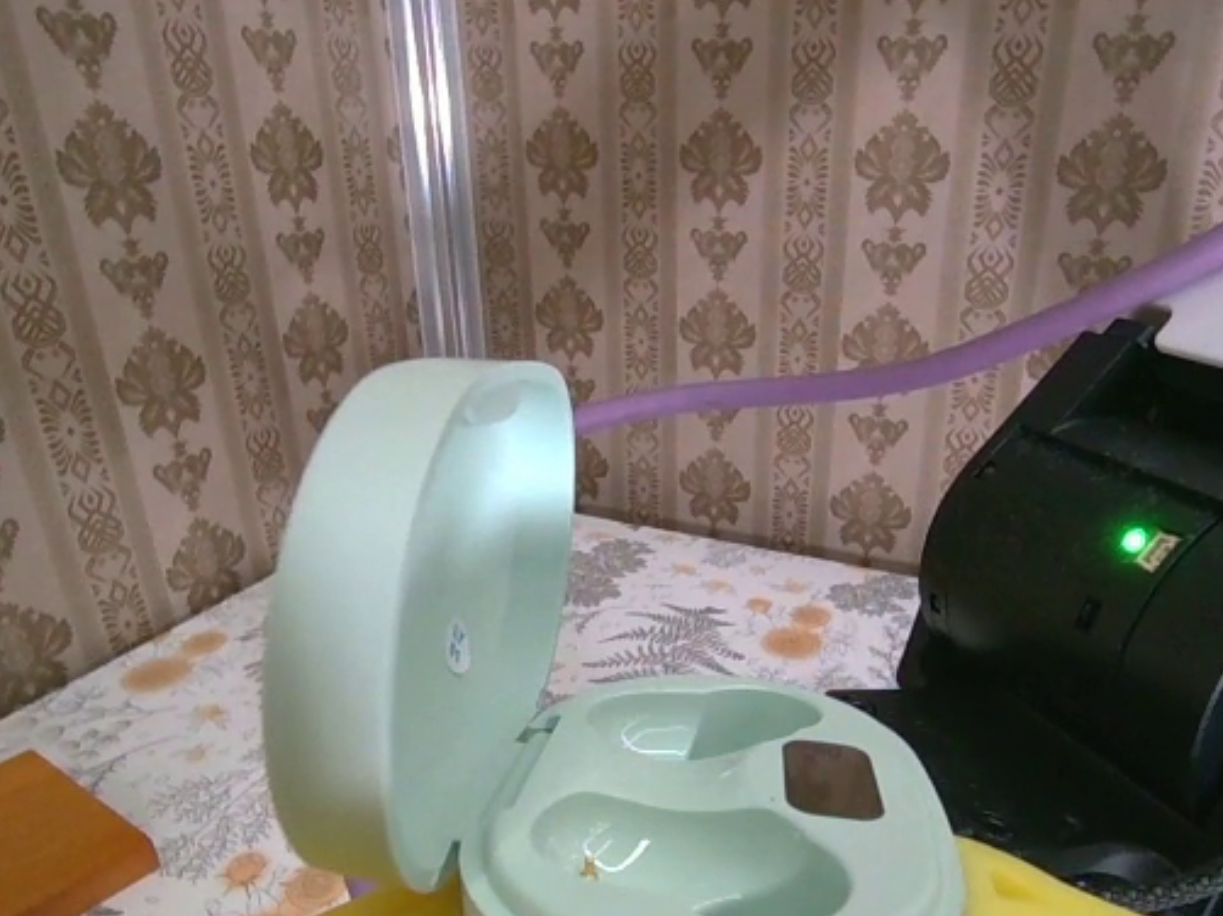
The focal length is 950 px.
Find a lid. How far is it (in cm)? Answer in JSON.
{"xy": [478, 493], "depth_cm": 9.1}
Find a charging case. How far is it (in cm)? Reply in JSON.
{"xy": [710, 873], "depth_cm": 7.5}
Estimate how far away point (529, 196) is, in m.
0.807
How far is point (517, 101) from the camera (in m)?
0.777
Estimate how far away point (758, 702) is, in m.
0.098
